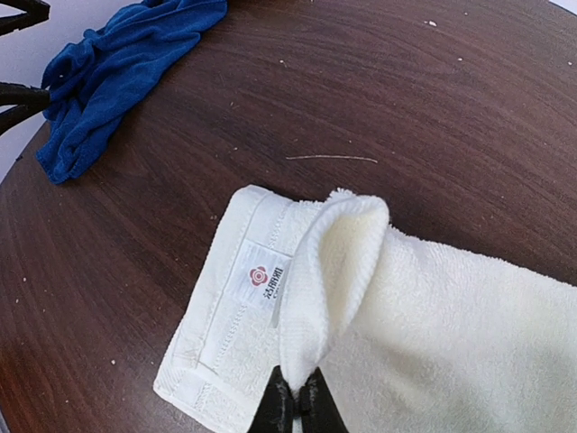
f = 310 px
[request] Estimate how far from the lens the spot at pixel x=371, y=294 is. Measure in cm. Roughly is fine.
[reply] Its depth is about 12 centimeters.
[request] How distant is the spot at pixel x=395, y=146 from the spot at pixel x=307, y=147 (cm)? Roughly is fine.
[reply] I'd say 5 centimeters.
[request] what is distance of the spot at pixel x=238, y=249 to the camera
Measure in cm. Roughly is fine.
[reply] Maybe 16 centimeters.
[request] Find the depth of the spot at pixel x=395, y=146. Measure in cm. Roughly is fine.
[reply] 17 centimeters or so.
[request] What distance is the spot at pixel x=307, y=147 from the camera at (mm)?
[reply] Around 186 millimeters.
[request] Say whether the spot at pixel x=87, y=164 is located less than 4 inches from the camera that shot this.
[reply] no
